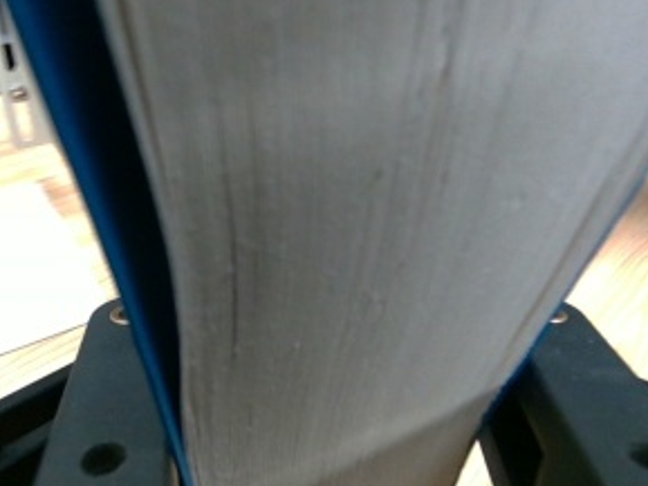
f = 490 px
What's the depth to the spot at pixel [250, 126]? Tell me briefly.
Depth: 41 millimetres.
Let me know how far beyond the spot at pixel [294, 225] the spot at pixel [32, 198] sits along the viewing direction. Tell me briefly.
Around 238 millimetres, I think.
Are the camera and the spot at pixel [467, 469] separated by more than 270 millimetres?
no
